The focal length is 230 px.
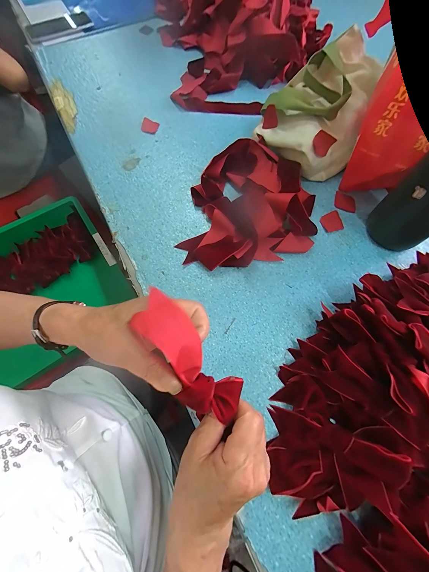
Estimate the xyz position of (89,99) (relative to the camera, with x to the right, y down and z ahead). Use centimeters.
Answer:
(-26.7, -39.9, 49.9)

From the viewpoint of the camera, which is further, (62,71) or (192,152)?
(62,71)

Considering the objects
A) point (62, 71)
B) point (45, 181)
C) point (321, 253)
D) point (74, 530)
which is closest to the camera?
point (74, 530)

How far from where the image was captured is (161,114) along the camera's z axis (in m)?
0.480

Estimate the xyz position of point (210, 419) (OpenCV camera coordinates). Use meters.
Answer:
(-0.003, 0.112, 0.196)

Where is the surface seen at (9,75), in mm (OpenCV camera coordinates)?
(-469, -480, 533)

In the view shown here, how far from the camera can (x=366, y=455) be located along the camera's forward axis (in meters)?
0.227

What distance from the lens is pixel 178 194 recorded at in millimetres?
402

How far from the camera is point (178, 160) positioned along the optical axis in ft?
1.421

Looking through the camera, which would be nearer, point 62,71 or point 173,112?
point 173,112

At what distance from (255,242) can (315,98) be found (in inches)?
11.66

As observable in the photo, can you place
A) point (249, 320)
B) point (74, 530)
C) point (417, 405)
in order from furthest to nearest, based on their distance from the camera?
point (249, 320) → point (417, 405) → point (74, 530)

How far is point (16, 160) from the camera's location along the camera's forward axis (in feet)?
2.130

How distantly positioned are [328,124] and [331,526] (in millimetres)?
533

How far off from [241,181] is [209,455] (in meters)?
0.384

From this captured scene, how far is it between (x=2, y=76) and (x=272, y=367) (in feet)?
2.739

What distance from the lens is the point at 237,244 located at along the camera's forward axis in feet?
1.124

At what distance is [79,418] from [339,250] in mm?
408

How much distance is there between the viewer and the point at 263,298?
33.1 cm

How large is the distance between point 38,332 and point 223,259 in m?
0.224

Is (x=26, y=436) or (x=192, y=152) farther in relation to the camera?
(x=192, y=152)

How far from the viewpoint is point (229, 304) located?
32.6 centimetres

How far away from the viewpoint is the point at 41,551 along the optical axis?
145 mm
